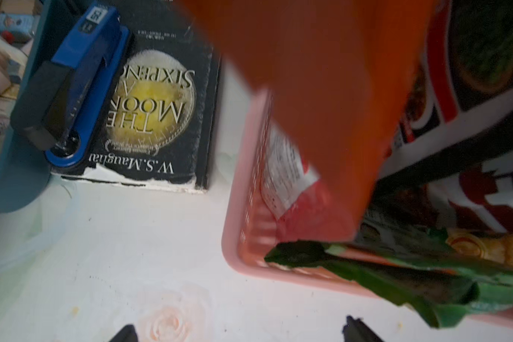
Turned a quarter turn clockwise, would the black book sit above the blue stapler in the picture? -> no
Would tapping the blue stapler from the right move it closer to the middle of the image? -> no
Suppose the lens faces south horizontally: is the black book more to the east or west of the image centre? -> east
